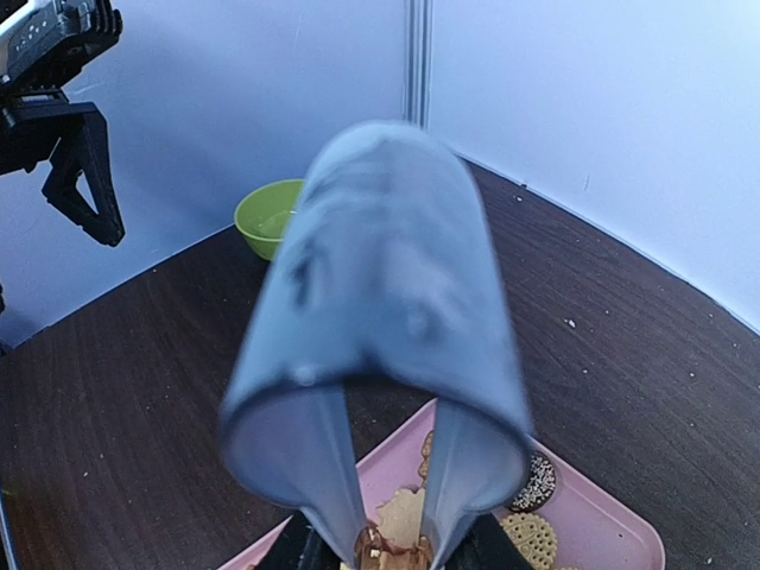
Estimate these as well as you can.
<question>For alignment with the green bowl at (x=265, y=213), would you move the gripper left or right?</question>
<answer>left</answer>
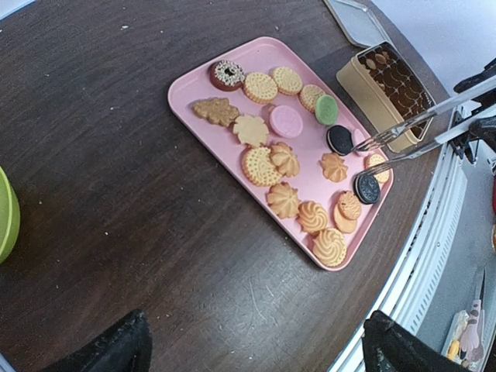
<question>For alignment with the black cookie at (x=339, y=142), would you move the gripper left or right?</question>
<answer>right</answer>
